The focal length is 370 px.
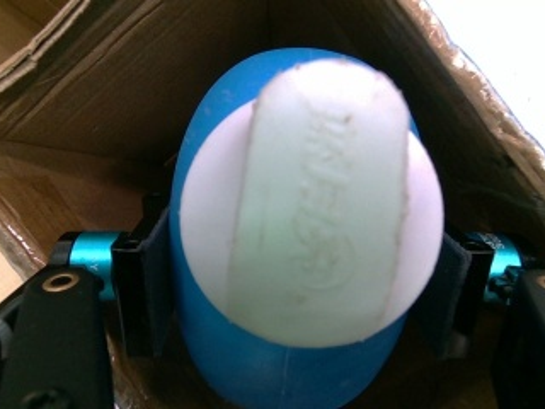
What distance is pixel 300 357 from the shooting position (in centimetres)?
7.7

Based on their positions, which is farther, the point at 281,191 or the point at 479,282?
the point at 479,282

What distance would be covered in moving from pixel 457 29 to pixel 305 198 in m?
0.231

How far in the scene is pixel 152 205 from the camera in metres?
0.095

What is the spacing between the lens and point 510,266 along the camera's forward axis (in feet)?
0.276

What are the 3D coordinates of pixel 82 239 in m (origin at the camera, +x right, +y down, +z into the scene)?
(-0.043, 0.008, 0.082)

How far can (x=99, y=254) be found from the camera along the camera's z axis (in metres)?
0.079

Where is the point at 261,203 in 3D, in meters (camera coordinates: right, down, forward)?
(-0.002, 0.000, 0.061)

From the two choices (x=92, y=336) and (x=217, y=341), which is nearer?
(x=92, y=336)

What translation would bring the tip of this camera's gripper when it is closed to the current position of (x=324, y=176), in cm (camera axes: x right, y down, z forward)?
(0.5, -1.1, -5.2)

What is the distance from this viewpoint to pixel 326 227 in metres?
0.062

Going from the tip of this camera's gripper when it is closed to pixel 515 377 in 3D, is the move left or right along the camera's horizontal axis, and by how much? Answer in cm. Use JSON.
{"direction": "right", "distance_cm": 4.0}

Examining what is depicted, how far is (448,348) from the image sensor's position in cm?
8.6

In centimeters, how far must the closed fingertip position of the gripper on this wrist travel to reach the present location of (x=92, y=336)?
6.6

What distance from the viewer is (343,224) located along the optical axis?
0.203 ft

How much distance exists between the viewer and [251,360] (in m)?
0.078

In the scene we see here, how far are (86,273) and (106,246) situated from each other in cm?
1.0

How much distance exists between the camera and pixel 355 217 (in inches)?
2.43

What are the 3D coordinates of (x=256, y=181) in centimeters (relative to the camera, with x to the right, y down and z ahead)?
(-0.3, -0.4, 6.1)

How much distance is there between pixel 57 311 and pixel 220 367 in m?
0.038
